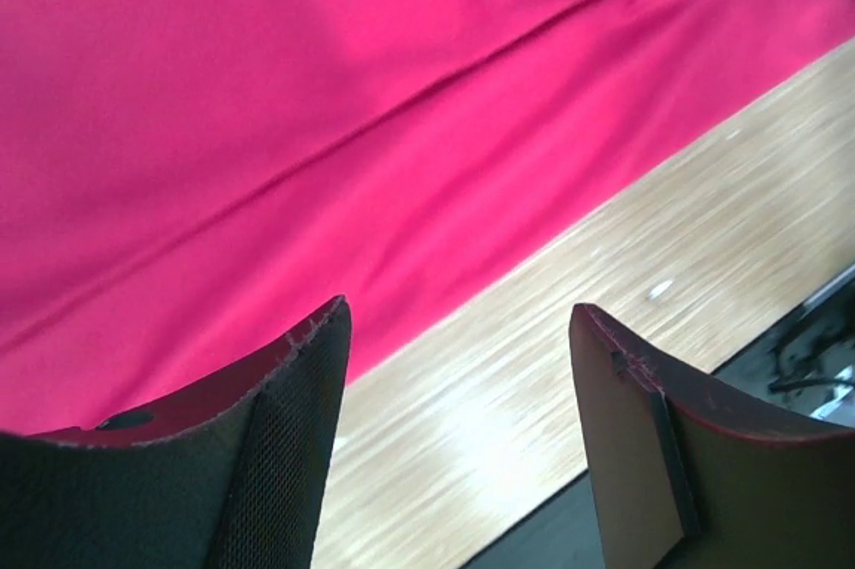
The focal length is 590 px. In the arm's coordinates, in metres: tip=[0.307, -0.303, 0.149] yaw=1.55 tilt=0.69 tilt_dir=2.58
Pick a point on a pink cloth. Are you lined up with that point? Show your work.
Pink cloth: at (289, 94)
Spot straight below the gripper: (352, 198)
Offset right in the image ~ -0.025 m
Offset up in the image ~ 0.047 m
Image right, in the arm's axes = (cos(yaw), sin(yaw)) = (cos(1.55), sin(1.55)) = (0.021, 1.000)
Image up, in the arm's axes = (-sin(yaw), cos(yaw)) = (-1.000, 0.021)
Move = offset right * image right + offset up * image up = -0.025 * (0.021, 1.000) + 0.047 * (-1.000, 0.021) = (-0.048, -0.024) m
Goal = tip + move = (0.307, -0.303) + (-0.048, -0.024) = (0.259, -0.327) m
Distance to move = sqrt((-0.048)**2 + (-0.024)**2) = 0.054 m
Lined up (within 0.02 m)? 0.054 >= 0.02, so no
